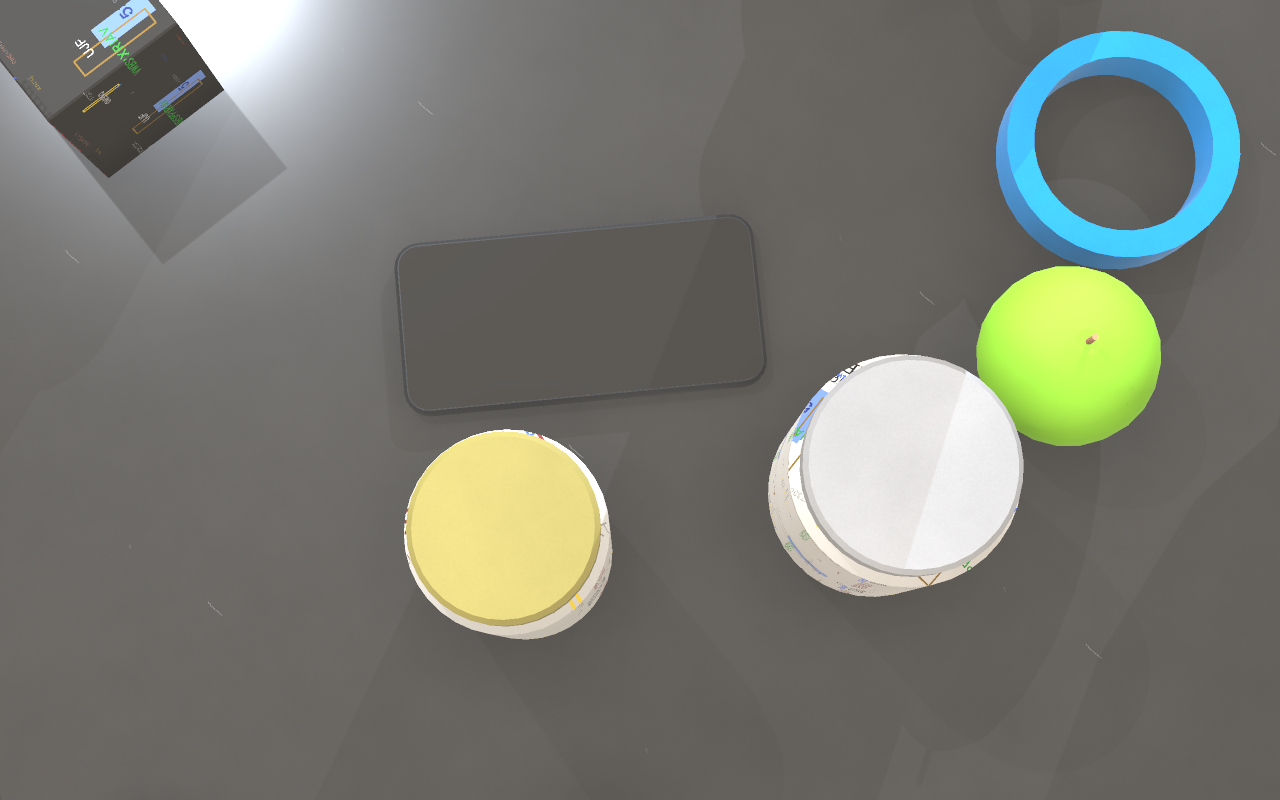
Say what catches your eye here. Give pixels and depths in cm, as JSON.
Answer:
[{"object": "phone", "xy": [579, 315], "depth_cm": 76.8}, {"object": "jar", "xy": [896, 476], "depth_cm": 64.5}]

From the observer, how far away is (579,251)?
30.41 inches

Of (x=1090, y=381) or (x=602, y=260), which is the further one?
(x=602, y=260)

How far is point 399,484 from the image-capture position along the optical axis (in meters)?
0.766

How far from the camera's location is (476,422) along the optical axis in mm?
770

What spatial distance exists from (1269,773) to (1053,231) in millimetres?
243

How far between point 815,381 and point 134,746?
0.324 metres

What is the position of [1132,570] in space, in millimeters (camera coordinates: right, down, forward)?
(208, 72, 763)

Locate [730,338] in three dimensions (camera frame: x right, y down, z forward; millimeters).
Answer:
(38, -26, 767)

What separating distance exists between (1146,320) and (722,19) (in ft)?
0.747

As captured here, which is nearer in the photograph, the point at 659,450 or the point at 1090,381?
the point at 1090,381

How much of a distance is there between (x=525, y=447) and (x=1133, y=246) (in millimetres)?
294

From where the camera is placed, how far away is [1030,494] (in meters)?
0.767

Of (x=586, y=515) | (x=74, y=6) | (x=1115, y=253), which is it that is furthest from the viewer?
(x=1115, y=253)

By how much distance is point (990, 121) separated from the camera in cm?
79.0

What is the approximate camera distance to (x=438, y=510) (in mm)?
617

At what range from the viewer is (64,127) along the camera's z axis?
28.13 inches

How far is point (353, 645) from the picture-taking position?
2.480ft
